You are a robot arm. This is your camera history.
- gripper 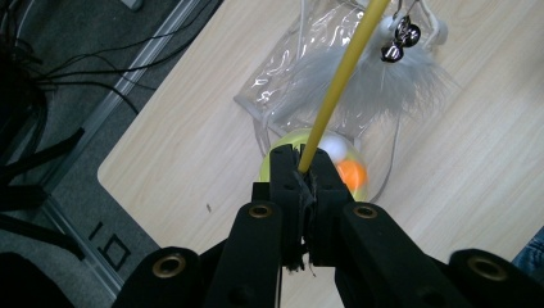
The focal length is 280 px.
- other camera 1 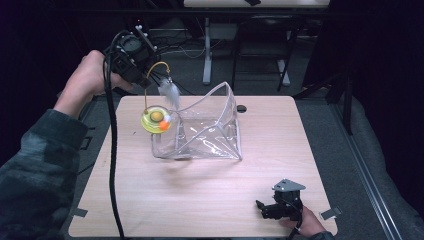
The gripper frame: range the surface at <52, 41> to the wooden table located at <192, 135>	137.8cm.
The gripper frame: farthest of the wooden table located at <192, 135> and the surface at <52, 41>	The surface at <52, 41>.
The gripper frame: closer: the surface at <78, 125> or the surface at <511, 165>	The surface at <511, 165>.
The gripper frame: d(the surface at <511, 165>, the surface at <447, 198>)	9.6cm.
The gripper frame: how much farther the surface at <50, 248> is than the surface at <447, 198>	85.9cm.
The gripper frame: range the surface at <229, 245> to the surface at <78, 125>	151.8cm.
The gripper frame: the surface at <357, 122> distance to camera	42.8cm.
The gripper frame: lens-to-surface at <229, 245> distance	6.2cm.
